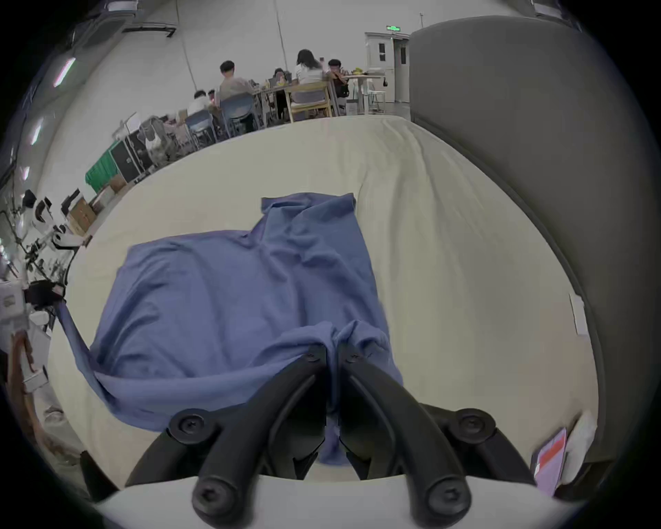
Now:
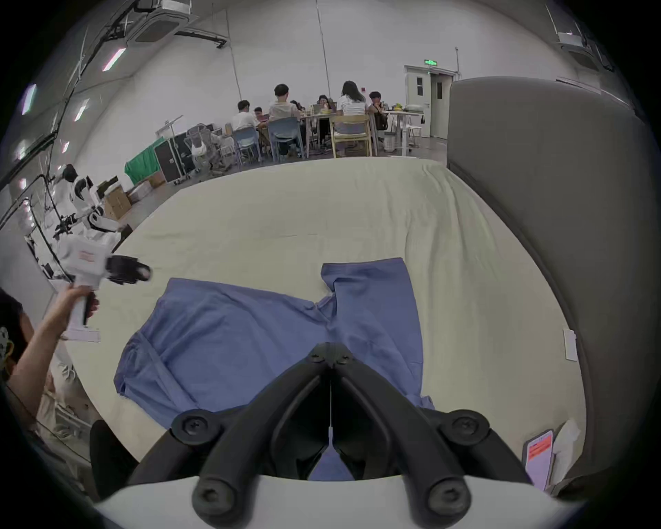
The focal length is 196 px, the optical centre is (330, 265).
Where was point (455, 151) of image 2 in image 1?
[420, 104]
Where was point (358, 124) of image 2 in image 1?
[316, 91]
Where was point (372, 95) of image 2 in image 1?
[331, 63]
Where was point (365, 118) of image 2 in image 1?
[323, 85]
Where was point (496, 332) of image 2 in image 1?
[493, 307]
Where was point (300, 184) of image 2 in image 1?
[242, 155]
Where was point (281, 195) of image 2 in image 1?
[220, 169]
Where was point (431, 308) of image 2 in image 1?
[397, 281]
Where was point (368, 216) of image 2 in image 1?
[313, 174]
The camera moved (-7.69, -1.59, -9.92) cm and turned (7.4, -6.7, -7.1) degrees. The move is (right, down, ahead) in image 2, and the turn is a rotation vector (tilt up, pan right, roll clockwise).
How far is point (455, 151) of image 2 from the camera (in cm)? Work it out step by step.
Same point in image 1: (420, 104)
Lens distortion: too large to triangulate
Depth ≈ 76.4 cm
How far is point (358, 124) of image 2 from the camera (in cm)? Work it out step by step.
Same point in image 1: (316, 91)
Lens distortion: too large to triangulate
Depth ≈ 217.9 cm
